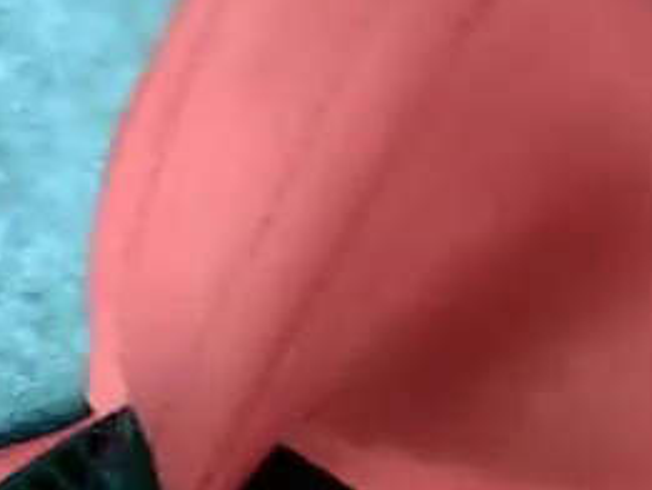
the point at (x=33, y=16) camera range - 0.108 meters
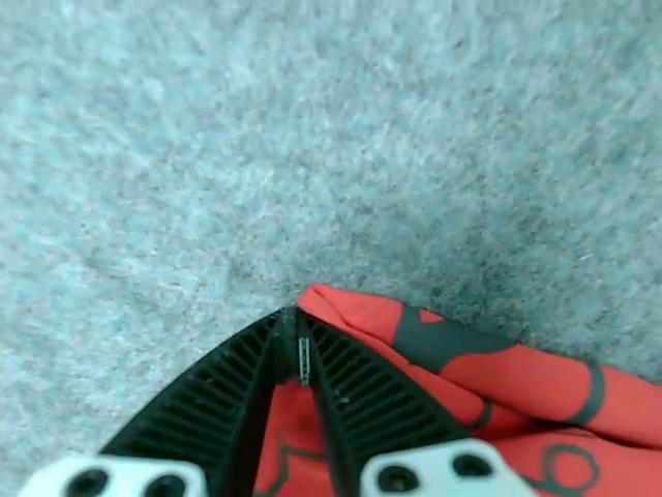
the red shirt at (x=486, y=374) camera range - 0.120 meters
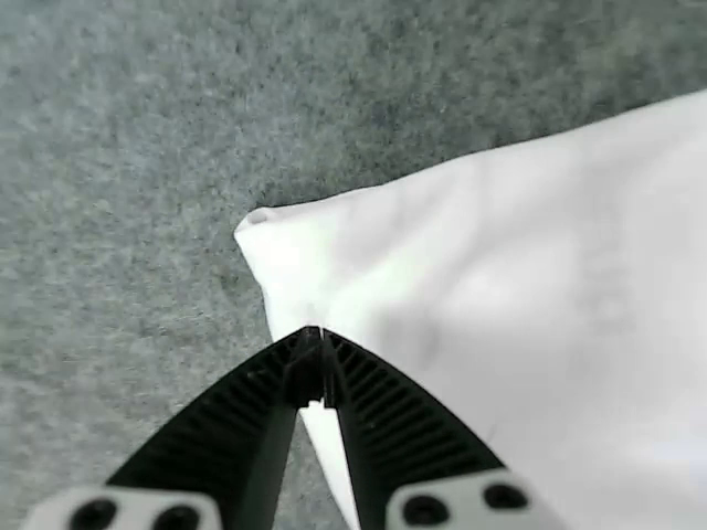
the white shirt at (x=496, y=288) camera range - 0.158 meters
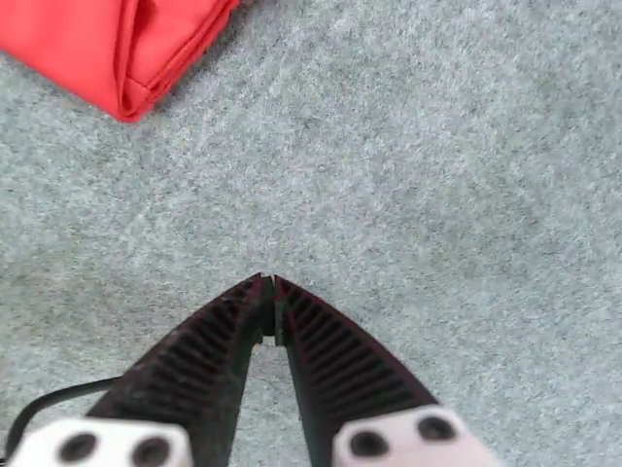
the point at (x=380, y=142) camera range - 0.196 meters
